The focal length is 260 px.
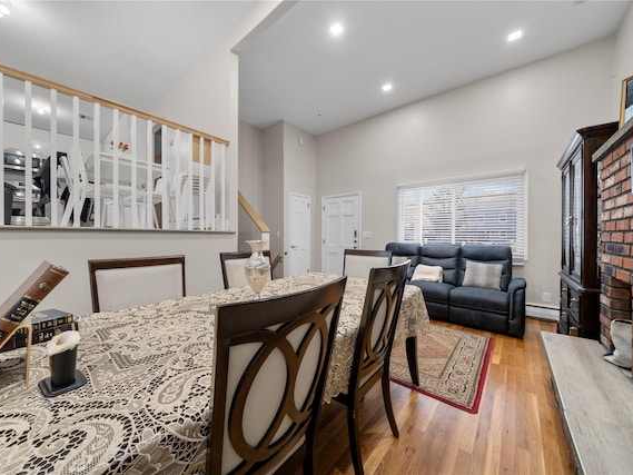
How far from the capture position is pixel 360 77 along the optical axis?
3.94 meters

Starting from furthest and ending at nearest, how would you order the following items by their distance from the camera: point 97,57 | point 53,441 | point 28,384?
point 97,57 > point 28,384 > point 53,441

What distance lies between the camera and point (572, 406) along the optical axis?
1283 mm

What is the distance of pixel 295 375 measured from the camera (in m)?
0.72

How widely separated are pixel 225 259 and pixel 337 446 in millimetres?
1383

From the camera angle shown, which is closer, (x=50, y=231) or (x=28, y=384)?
(x=28, y=384)

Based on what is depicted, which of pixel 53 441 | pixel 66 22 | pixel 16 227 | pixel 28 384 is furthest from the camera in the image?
pixel 66 22

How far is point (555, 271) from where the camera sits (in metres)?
3.52

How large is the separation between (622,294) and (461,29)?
3040mm

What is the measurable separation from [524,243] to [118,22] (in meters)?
5.76

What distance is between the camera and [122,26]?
297cm

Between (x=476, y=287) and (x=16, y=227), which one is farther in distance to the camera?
(x=476, y=287)

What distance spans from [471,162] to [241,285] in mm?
3904

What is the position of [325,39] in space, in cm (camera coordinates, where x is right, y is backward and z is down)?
(9, -319, -240)

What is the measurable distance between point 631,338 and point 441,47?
3.44m

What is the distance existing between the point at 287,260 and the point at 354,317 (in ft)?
13.5

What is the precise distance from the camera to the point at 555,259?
11.6 feet

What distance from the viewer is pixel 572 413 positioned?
1242 millimetres

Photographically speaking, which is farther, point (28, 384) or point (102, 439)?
point (28, 384)

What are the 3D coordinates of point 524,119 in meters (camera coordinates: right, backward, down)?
(2.82, -3.73, -1.61)

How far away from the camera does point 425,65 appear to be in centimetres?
369

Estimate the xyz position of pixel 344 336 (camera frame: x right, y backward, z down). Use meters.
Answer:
(0.11, -1.08, 0.40)

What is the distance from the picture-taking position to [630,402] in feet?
4.25
